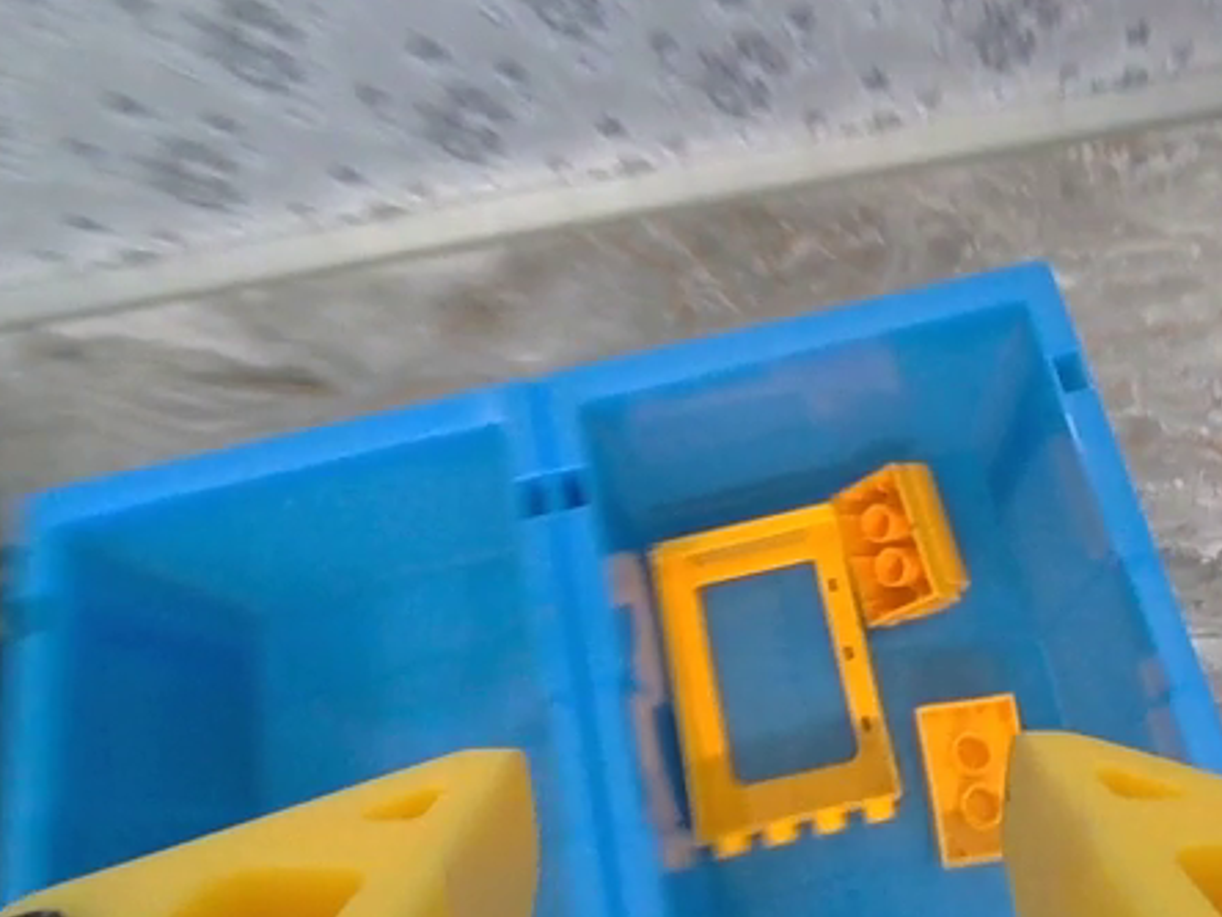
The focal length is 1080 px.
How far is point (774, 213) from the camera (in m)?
0.457
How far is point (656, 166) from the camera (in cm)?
47.6
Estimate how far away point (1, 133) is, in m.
0.405
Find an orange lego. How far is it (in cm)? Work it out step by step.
Location: (967, 733)
Endpoints: (964, 699), (987, 860)
Span in pixels = √((987 − 964)² + (860 − 699)²) = 163 px
Physical span ≈ 4.9 cm
Distance from the camera = focal length × physical span / span in pixels = 1080 × 4.9 / 163 = 32.5 cm
